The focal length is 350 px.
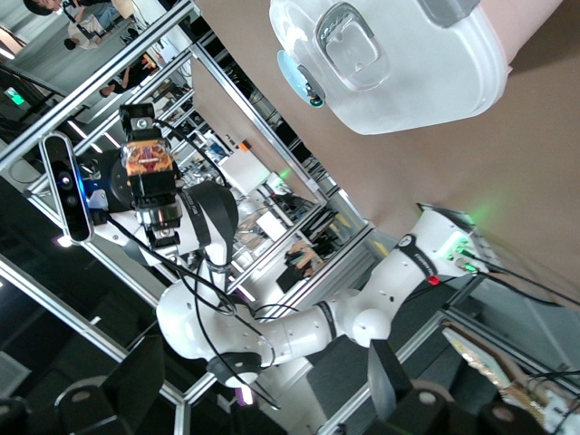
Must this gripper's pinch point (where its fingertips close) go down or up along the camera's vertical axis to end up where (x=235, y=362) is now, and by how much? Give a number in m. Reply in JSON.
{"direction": "down", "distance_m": 0.229}

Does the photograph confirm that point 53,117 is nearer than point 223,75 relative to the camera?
Yes

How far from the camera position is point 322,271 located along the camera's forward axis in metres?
1.584

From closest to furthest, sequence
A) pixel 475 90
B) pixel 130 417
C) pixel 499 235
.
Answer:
pixel 130 417 < pixel 475 90 < pixel 499 235

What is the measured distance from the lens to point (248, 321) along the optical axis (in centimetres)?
79.8

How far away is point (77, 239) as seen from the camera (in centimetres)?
39.2

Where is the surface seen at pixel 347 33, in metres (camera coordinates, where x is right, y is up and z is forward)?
(0.061, 0.206, 0.386)

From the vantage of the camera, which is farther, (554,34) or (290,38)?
(290,38)

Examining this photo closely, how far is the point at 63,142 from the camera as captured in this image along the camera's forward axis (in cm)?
37.8

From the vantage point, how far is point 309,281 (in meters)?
1.568

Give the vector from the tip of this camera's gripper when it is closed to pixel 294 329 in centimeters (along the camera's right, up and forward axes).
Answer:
(1.7, -20.6, 68.2)

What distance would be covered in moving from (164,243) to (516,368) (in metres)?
1.621

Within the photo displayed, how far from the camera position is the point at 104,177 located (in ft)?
1.305

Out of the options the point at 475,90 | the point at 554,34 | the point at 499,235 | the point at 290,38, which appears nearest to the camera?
the point at 475,90

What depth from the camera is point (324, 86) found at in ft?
1.735

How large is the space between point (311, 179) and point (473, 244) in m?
1.392

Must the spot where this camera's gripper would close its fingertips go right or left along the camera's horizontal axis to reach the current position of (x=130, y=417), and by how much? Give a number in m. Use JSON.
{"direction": "left", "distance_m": 0.044}

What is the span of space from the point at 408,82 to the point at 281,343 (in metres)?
0.642

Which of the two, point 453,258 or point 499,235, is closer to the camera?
point 499,235

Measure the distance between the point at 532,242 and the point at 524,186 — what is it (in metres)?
0.168

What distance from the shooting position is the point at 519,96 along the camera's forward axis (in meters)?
0.456

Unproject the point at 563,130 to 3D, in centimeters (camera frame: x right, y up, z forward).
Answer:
(34.5, 11.4, 44.3)

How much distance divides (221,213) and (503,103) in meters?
0.445

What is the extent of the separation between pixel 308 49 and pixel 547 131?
0.340 metres

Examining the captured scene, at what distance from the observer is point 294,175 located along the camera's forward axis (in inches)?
88.42

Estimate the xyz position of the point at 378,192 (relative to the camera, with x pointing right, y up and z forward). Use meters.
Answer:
(0.292, 0.090, 1.193)

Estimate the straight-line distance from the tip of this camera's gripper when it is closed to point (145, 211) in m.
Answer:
0.188
